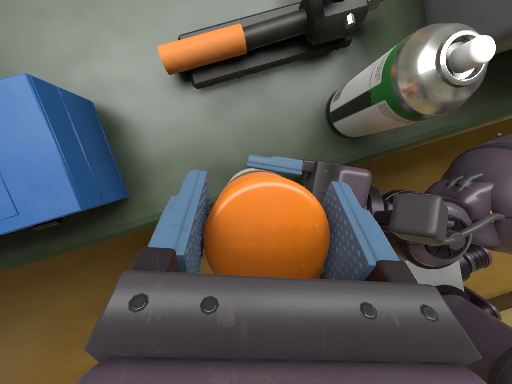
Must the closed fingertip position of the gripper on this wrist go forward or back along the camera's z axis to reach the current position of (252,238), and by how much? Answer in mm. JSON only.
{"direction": "back", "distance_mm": 24}

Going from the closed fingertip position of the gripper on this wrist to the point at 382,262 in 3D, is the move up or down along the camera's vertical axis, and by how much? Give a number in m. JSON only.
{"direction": "down", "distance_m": 0.020}

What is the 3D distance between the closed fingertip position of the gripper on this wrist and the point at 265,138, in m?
0.169

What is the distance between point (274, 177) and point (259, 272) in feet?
0.155

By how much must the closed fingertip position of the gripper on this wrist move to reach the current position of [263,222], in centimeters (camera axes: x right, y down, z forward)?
(-0.2, 0.9, -2.5)

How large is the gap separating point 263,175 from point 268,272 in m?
0.048

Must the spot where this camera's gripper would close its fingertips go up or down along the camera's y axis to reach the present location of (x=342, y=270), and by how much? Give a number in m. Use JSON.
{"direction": "down", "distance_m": 0.030}

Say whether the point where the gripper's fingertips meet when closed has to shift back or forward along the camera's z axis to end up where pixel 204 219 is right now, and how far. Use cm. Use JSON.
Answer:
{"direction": "back", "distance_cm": 1.8}

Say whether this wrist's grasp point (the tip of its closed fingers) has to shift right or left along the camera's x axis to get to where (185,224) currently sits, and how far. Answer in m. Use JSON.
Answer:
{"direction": "left", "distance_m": 0.033}

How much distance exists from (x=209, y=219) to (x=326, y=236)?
0.190 feet

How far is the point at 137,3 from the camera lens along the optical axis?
255 millimetres

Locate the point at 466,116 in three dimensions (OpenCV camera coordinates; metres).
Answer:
(0.282, -0.101, 0.298)

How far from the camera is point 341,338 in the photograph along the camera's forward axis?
0.055 metres

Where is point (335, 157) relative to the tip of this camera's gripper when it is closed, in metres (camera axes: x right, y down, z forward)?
(0.099, -0.051, 0.161)

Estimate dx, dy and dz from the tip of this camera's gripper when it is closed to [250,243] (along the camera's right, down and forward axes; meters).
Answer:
(-0.008, 0.019, -0.024)

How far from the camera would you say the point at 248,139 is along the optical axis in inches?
11.09

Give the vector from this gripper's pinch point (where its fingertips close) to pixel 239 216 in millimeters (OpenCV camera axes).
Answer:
(-14, 6, -26)

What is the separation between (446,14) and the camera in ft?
0.830

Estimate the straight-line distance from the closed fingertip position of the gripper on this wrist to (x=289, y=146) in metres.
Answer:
0.172

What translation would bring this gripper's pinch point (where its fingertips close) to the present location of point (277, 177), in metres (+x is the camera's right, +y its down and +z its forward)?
(0.005, -0.013, -0.024)
